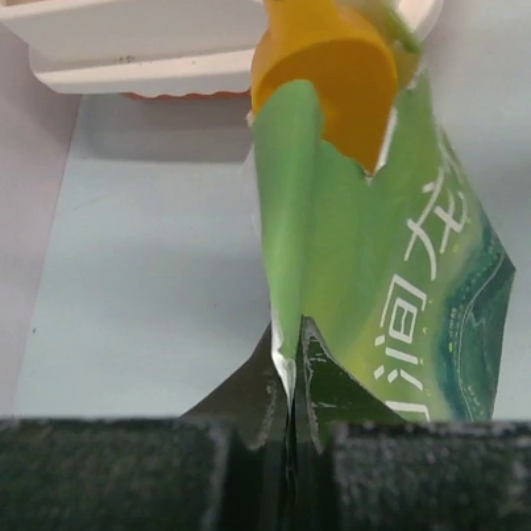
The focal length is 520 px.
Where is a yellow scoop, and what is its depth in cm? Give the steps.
Position in the image: (318, 42)
Edge pixels: (265, 33), (395, 69)
Span in the image = √((395 − 265)² + (69 − 33)²) = 135 px
Physical span ≈ 4.7 cm
Depth = focal length × physical span / span in the image = 520 × 4.7 / 135 = 18.1 cm
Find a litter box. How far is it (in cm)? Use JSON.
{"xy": [107, 27], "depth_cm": 39.5}
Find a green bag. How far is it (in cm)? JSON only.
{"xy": [391, 257], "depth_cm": 18.1}
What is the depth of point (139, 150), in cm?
55.0
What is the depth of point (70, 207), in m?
0.57
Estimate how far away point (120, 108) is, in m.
0.57
